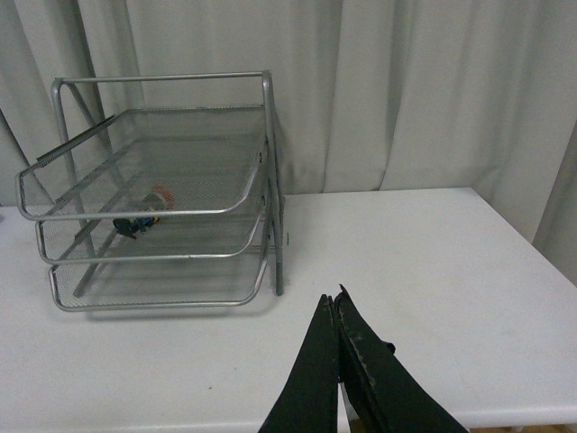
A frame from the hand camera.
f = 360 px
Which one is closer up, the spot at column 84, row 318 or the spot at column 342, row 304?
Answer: The spot at column 342, row 304.
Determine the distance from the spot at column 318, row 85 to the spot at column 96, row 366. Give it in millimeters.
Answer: 511 mm.
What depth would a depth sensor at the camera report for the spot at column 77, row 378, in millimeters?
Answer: 378 mm.
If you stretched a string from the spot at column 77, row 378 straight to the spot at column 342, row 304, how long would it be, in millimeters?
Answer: 400 mm.
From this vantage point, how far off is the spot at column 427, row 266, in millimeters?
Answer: 525 mm.
